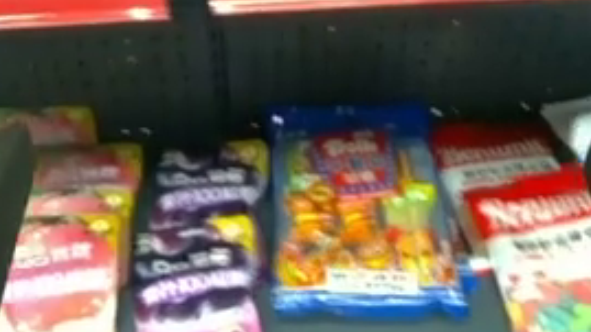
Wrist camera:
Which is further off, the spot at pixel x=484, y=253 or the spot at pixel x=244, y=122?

The spot at pixel x=244, y=122.

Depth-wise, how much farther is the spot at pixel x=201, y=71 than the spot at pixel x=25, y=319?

Around 12.8 cm.

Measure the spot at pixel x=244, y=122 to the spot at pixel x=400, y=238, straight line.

Around 22.0 cm.

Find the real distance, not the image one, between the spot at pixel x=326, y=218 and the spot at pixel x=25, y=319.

Around 27.2 cm.

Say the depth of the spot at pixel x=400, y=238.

Around 63.6 cm.

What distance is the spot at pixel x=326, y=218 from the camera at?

Around 64.5 cm.

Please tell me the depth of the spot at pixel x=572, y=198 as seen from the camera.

Around 65.2 cm.

